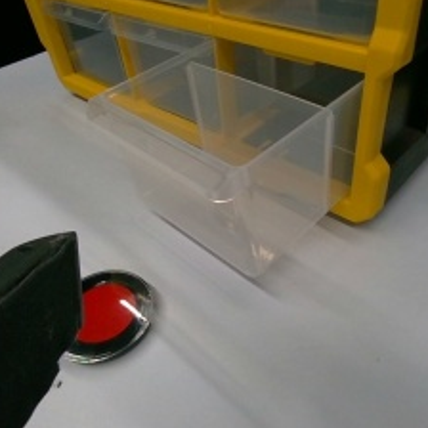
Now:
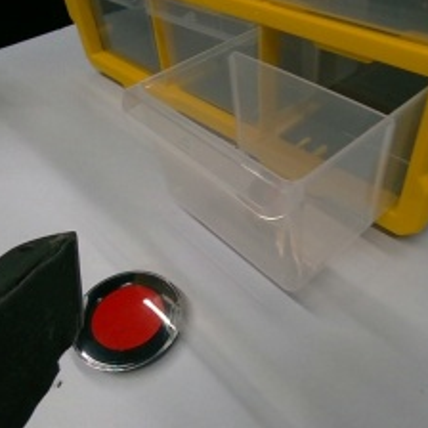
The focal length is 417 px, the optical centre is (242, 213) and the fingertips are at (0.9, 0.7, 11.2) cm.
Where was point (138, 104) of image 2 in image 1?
[102, 113]
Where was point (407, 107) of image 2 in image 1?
[345, 100]
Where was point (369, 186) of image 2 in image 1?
[320, 177]
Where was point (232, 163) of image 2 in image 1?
[184, 155]
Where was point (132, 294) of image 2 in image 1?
[107, 291]
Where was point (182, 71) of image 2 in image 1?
[143, 82]
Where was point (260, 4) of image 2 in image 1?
[213, 18]
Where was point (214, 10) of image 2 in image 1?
[172, 26]
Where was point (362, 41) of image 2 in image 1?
[303, 45]
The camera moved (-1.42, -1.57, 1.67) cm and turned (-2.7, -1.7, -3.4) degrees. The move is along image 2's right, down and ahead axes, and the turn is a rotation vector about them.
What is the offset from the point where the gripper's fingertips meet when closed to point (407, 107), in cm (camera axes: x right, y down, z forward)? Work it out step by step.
Match in image 1: (345, 100)
Lens distortion: small
With the camera's turn undone = (345, 100) rotated by (2.7, 1.7, 3.4) degrees = (367, 84)
Shift in x = 367 - 407 = -40 px
Pixels from centre = 367 - 242 = 125 px
Depth = (focal length * move right - pixels from centre * move ahead) / shift = (417 * (-1.42) - 125 * 1.67) / (-40) = (-592.14 - 208.75) / (-40) = -800.89 / (-40) = 20.0 cm
Right of the camera = (x - centre x) * depth / focal length = (407 - 242) * 20.0 / 417 = 7.9 cm
Down from the camera = (y - centre y) * depth / focal length = (107 - 213) * 20.0 / 417 = -5.1 cm
Offset = (right, down, depth) - fingertips = (7.9, -5.1, 20.0) - (0.9, 0.7, 11.2) = (7.0, -5.8, 8.8) cm
Between the fingers? no
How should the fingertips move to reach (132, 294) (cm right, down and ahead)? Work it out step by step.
Match in image 1: (107, 291)
Lens distortion: small
With the camera's turn undone = (107, 291) rotated by (2.7, 1.7, 3.4) degrees = (118, 263)
Shift in y = 263 - 294 = -31 px
Pixels from centre = 263 - 213 = 50 px
Depth = (focal length * move down - pixels from centre * move ahead) / shift = (417 * (-1.57) - 50 * 1.67) / (-31) = (-654.69 - 83.5) / (-31) = -738.19 / (-31) = 23.8 cm
Right of the camera = (x - centre x) * depth / focal length = (132 - 242) * 23.8 / 417 = -6.3 cm
Down from the camera = (y - centre y) * depth / focal length = (294 - 213) * 23.8 / 417 = 4.6 cm
Offset = (right, down, depth) - fingertips = (-6.3, 4.6, 23.8) - (0.9, 0.7, 11.2) = (-7.2, 3.9, 12.6) cm
Between the fingers? no
